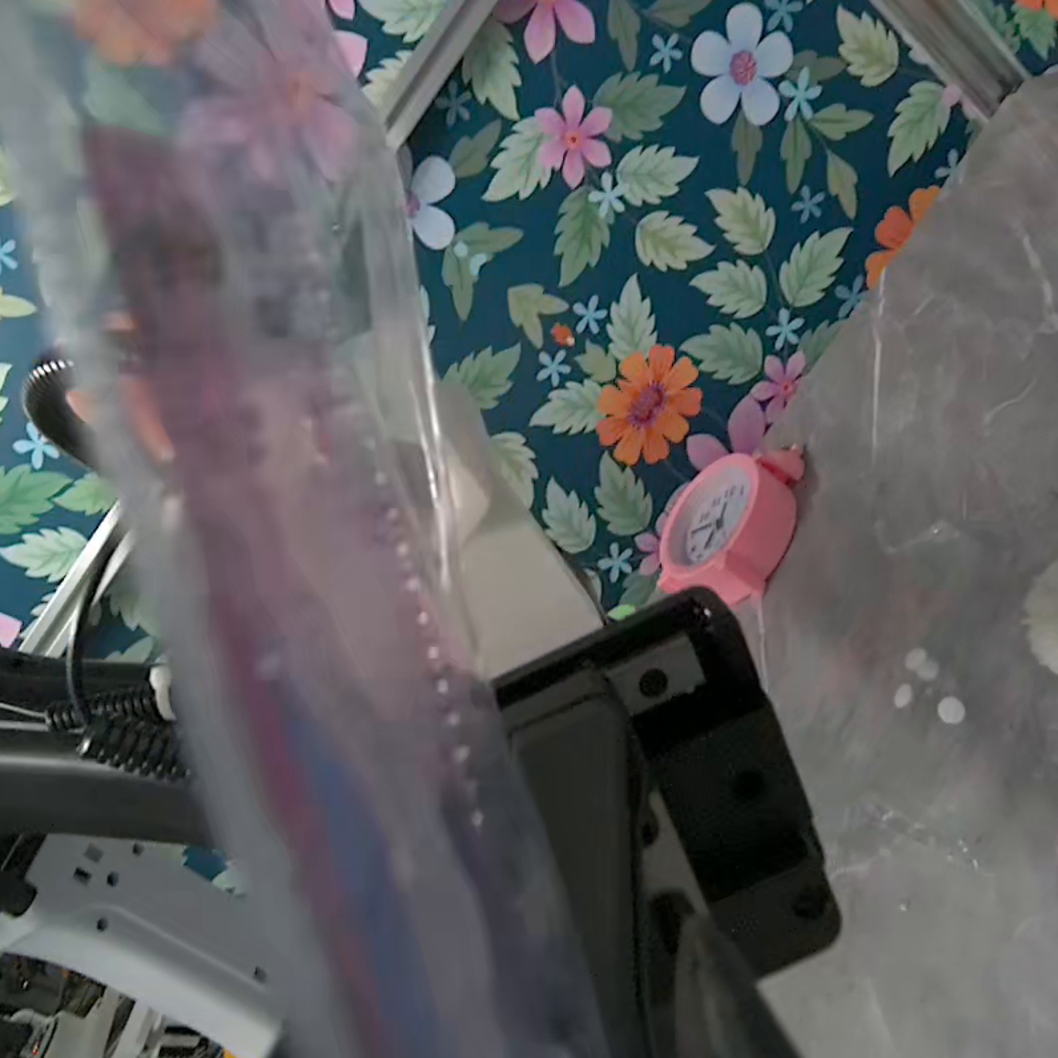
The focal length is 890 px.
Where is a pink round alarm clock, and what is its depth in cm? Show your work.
Location: (721, 527)
Edge pixels: (661, 516), (794, 532)
Apparent size = √((794 − 661)² + (532 − 516)²) = 134 px
True size ≈ 10.7 cm
Depth = focal length × true size / apparent size = 890 × 10.7 / 134 = 71.1 cm
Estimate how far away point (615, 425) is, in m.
0.801
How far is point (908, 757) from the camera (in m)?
0.471
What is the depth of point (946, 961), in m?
0.396
